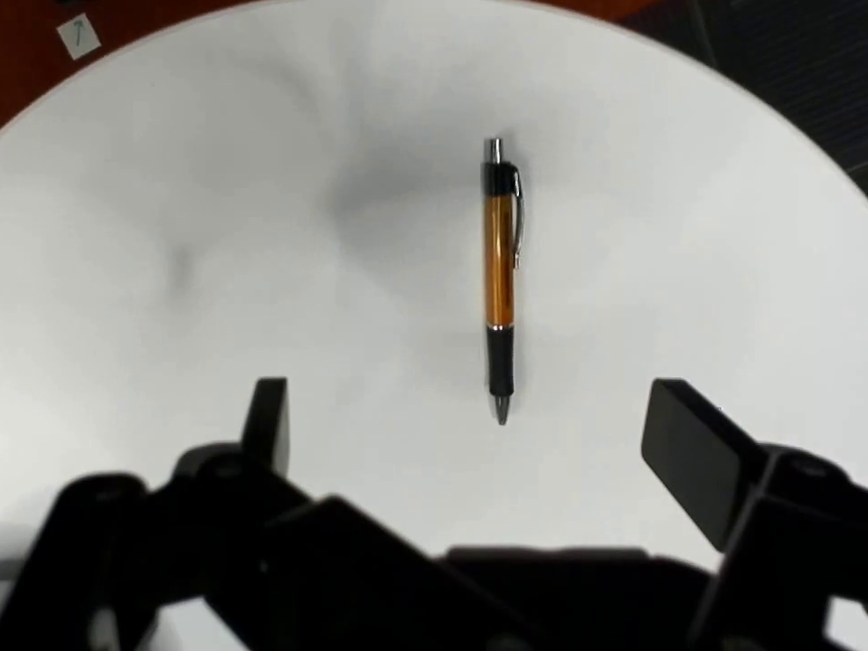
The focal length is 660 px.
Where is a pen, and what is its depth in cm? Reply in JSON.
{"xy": [500, 262], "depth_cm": 32.4}
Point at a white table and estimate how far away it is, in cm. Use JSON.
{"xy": [63, 308], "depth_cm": 33.8}
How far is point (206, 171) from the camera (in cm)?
31.4
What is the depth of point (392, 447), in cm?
34.8
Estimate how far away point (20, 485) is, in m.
0.377
